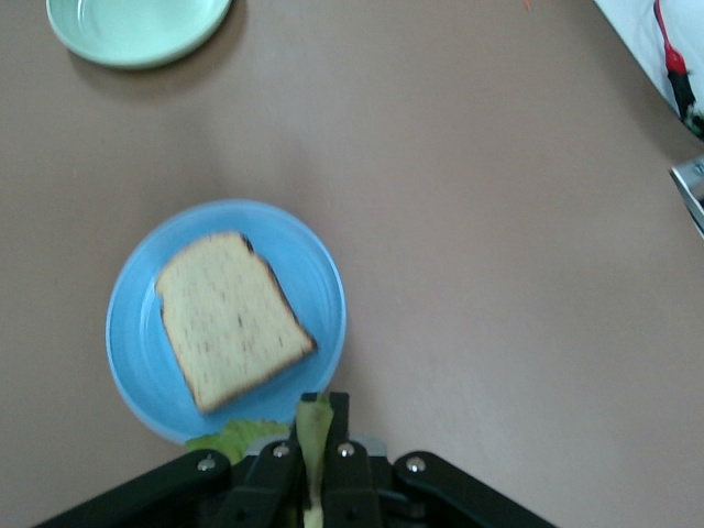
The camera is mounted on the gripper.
Query: nearer the camera? the blue plate at [138, 342] or the green lettuce leaf at [314, 422]
Result: The green lettuce leaf
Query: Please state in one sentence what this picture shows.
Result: The picture shows a robotic gripper holding a piece of green leaf beside a plate with a slice of bread on it.
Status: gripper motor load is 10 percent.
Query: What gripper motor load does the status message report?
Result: The reported gripper motor load is 10 percent.
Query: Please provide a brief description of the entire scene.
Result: A slice of bread rests on a blue plate on a plain brownish-grey surface, and a black gripper at the bottom edge holds a pale green leafy piece. Another piece of green leaf lies at the lower edge of the plate, and part of a mint-green dish is visible at the top left. At the upper right are a white surface with a red and black object on it and part of a metallic object.
